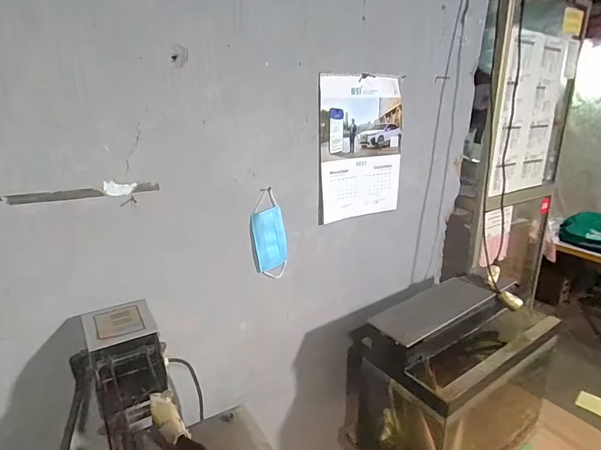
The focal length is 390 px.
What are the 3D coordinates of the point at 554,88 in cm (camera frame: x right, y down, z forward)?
(106.5, -57.3, 161.2)

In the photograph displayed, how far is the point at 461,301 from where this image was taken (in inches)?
52.73

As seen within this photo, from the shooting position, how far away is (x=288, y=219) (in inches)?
43.13

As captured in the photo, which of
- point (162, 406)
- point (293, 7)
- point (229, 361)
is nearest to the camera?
point (162, 406)

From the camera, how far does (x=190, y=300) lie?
95.5 centimetres

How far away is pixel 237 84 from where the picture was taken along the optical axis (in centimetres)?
92.2

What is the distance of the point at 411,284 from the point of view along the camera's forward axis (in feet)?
5.005

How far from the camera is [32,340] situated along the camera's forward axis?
0.823m

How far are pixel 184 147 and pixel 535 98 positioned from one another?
1.403 metres

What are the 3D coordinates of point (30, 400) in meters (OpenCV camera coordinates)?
(-0.583, 0.380, 0.833)

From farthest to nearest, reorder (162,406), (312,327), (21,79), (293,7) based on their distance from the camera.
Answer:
(312,327) > (293,7) > (21,79) > (162,406)

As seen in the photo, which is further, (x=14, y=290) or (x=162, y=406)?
(x=14, y=290)

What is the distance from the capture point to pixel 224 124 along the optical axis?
925mm

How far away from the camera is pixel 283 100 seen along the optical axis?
101.0cm

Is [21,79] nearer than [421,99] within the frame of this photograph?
Yes

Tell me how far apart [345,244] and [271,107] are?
0.518m

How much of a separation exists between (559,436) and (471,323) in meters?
1.274

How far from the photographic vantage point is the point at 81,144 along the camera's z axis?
781mm

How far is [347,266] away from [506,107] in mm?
830

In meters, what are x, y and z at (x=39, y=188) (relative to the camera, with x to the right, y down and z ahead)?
(-0.512, -0.072, 0.754)

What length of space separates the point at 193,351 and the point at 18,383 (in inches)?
14.37

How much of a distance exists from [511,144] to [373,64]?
81.4 cm
